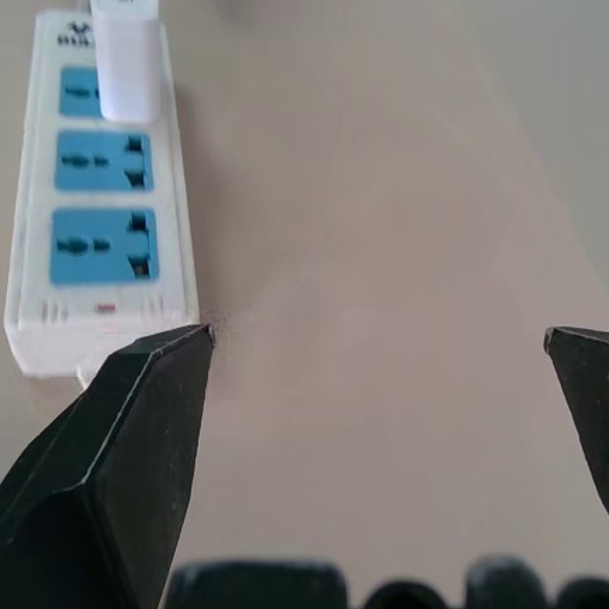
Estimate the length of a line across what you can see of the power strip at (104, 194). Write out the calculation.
True span ~ 5.9 cm
Edge pixels: (17, 194), (184, 194)
Span in the image = 184 - 17 = 167 px
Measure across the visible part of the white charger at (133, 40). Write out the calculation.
True span ~ 2.4 cm
Edge pixels: (94, 44), (160, 38)
Span in the image = sqrt((160 - 94)**2 + (44 - 38)**2) = 66 px
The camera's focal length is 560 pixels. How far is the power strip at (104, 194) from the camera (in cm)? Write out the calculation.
Distance = focal length * true span / span in the image = 560 * 5.9 / 167 = 19.8 cm
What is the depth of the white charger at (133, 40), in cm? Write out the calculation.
Distance = focal length * true span / span in the image = 560 * 2.4 / 66 = 20.4 cm
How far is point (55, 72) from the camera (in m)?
0.237
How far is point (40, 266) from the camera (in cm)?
18.4
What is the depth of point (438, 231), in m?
0.290
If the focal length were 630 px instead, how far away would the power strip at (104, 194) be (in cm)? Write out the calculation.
Distance = focal length * true span / span in the image = 630 * 5.9 / 167 = 22.3 cm
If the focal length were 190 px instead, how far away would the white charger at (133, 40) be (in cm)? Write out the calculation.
Distance = focal length * true span / span in the image = 190 * 2.4 / 66 = 6.9 cm
